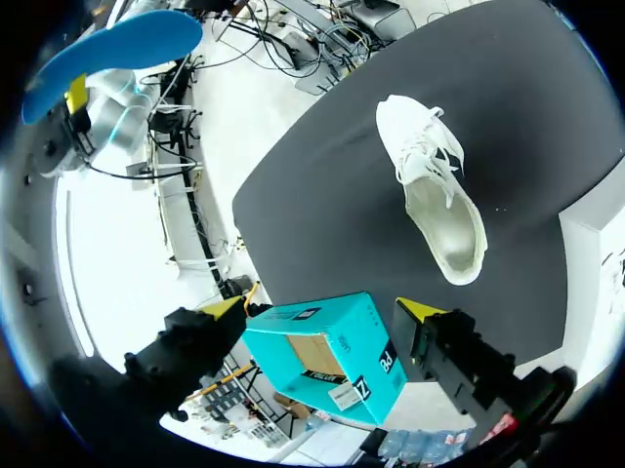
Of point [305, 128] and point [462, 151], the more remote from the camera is point [305, 128].
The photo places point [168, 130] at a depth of 2.12 m.
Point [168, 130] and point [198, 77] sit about 1.24 m from each other.
